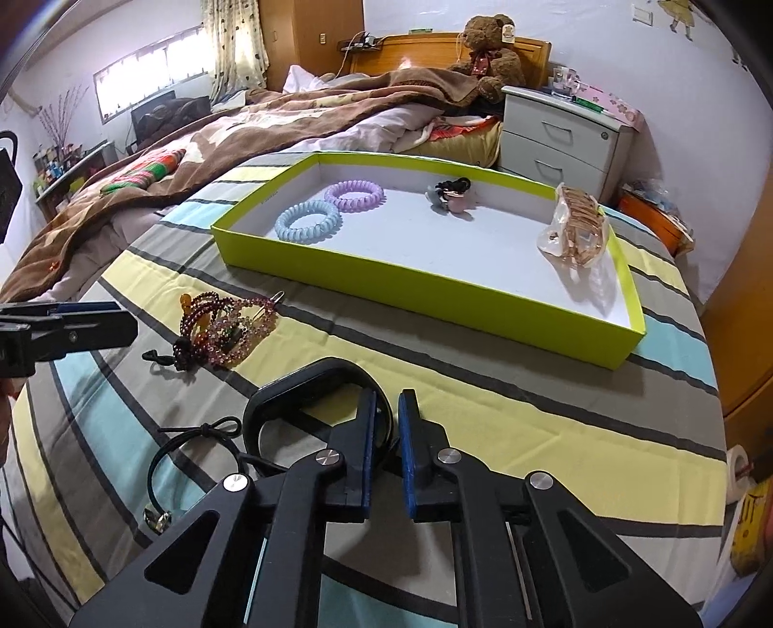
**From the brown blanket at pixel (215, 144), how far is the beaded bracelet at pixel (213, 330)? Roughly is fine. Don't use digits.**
ninety-one centimetres

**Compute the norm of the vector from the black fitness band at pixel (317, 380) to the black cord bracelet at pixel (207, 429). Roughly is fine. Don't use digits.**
six centimetres

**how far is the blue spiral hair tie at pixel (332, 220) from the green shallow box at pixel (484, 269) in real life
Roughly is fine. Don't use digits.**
twelve centimetres

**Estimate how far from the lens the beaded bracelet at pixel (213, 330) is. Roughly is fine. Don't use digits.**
fifteen centimetres

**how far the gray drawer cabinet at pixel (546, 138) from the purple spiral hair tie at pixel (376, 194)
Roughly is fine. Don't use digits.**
eighty-two centimetres

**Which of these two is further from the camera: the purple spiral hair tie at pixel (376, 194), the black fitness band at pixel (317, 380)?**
the purple spiral hair tie

